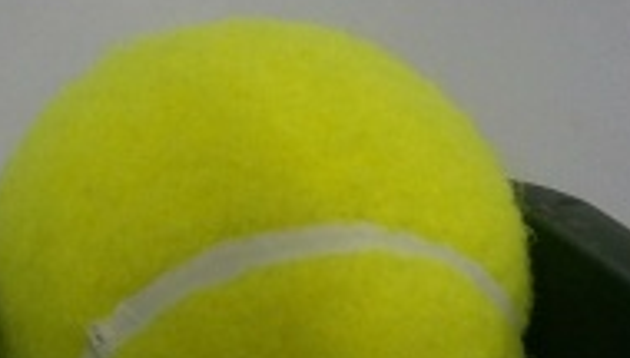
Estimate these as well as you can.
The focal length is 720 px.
**Question:** Could you check which is nearer to the camera, the surface at column 31, row 11 or the tennis ball at column 256, row 296?
**Answer:** The tennis ball at column 256, row 296

**Question:** Camera distance of the surface at column 495, row 144, in inches?
**Answer:** 5.6 inches

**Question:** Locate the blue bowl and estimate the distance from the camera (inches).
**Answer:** Not in this picture

